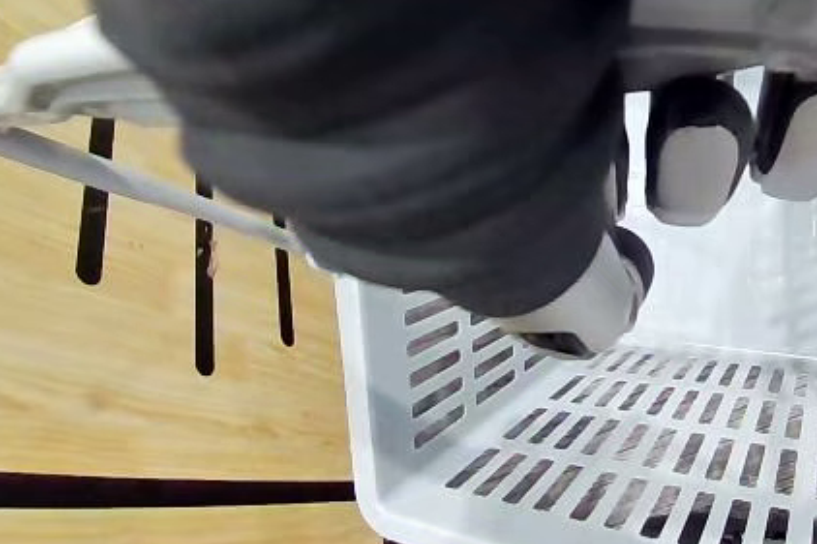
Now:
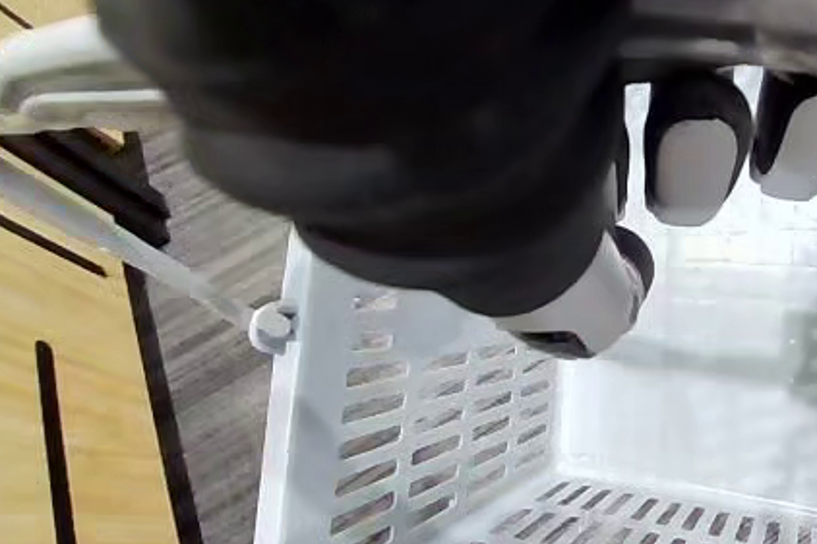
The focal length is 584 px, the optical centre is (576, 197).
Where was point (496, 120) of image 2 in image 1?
on the gripper
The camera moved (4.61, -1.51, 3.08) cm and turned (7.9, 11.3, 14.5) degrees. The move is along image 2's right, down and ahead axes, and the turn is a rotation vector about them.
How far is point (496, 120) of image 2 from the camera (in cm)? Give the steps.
In image 1: it moves with the camera, so can't triangulate
Depth by eye: about 5.9 cm
